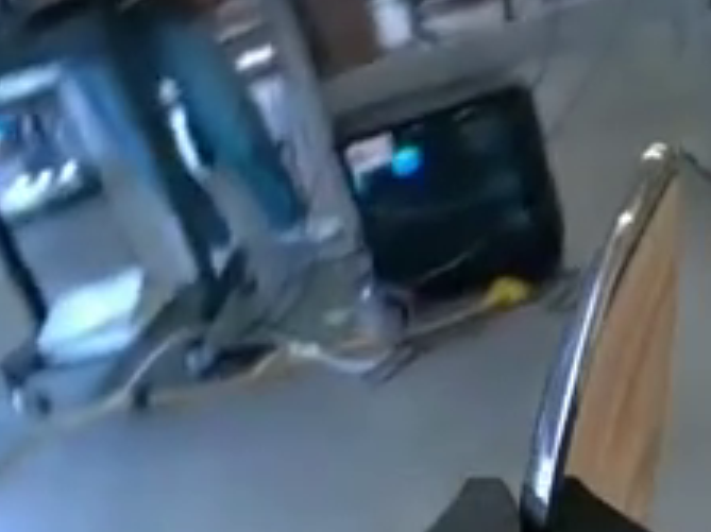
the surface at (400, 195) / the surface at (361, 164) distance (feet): 0.4
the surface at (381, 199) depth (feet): 8.5
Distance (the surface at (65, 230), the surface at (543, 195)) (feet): 5.7
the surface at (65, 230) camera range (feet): 11.8
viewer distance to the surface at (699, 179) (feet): 9.7
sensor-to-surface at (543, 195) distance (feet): 8.7
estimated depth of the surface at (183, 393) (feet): 8.8
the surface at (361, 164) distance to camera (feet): 8.4
